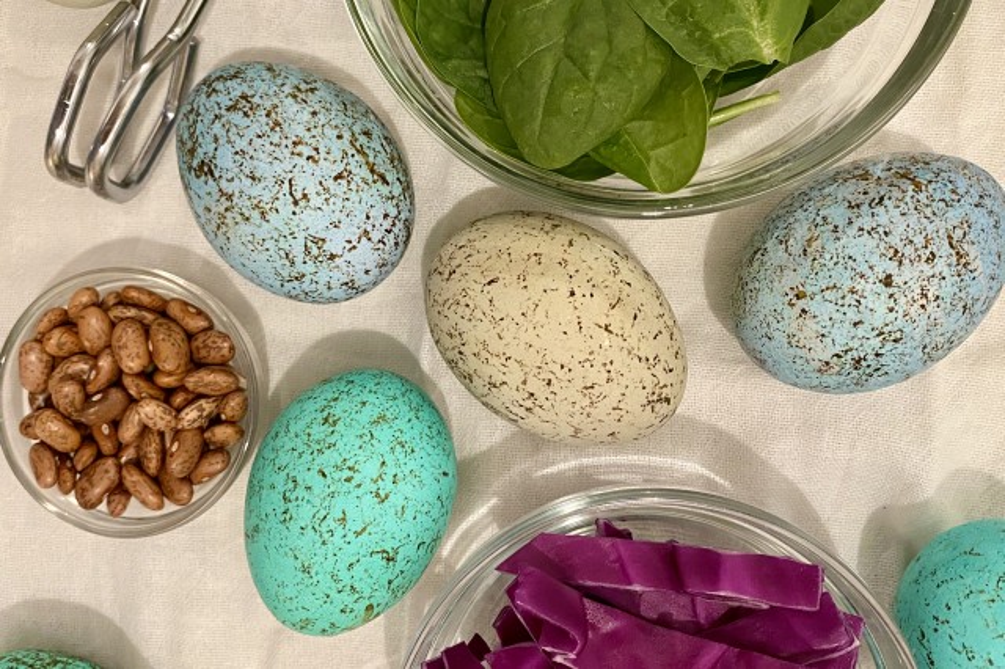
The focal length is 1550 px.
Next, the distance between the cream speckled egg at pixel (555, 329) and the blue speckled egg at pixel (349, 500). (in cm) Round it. about 6 centimetres
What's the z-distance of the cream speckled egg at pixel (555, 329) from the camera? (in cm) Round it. about 31 centimetres
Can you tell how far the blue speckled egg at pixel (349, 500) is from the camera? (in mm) about 317 millimetres
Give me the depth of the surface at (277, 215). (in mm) about 315 millimetres
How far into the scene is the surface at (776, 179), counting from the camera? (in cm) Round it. about 32 centimetres
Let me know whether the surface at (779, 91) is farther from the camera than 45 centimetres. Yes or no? no
